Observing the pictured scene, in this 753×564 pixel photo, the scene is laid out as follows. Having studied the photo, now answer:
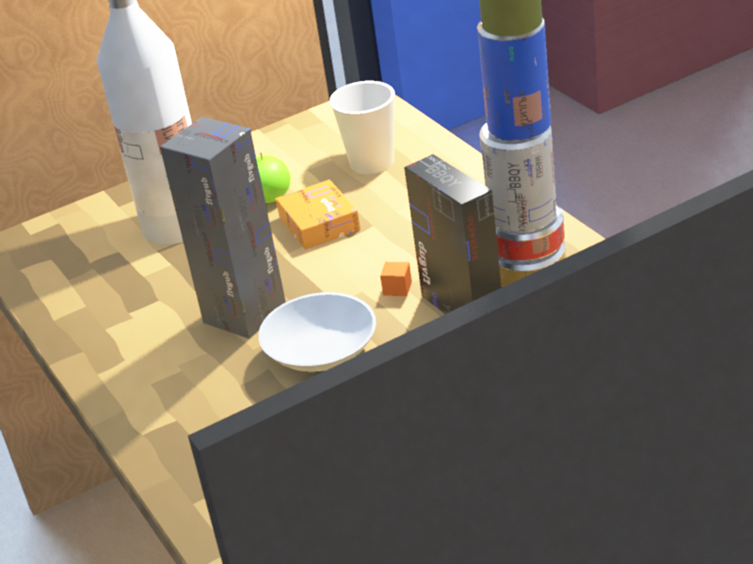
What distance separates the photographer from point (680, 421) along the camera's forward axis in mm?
1301

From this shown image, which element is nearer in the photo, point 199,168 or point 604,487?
point 604,487

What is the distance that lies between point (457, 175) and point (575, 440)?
356 mm

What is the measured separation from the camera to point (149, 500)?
1398 millimetres

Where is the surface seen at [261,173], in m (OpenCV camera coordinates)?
(-0.139, -0.131, 1.770)

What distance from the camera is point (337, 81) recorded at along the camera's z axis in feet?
11.03

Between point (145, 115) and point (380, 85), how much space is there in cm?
31.7

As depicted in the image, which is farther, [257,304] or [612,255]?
[257,304]

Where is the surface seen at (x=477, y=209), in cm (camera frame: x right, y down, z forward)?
(10.0, -7.2, 145.4)

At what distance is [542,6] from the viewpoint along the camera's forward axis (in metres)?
3.11

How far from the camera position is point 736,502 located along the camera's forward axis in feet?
4.61

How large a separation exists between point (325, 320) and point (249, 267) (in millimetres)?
100

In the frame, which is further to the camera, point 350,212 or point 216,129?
point 350,212

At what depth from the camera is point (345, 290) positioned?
5.365ft

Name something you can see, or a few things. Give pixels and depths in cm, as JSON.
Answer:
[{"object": "can", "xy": [520, 181], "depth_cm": 151.6}, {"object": "bowl", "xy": [317, 331], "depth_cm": 157.4}]

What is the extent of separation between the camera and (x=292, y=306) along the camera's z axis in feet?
5.17

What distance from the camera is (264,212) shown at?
1.55 metres

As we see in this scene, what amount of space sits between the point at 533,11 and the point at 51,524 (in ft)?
4.14
